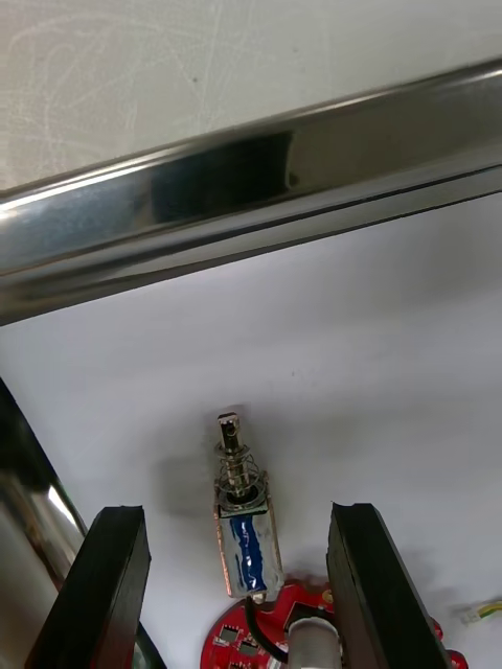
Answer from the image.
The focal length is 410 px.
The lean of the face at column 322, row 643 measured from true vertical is 5 deg.
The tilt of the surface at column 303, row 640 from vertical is 2 deg.
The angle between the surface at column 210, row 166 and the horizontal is 5 deg.
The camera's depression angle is 69 deg.
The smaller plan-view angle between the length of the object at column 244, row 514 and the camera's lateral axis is 82 deg.
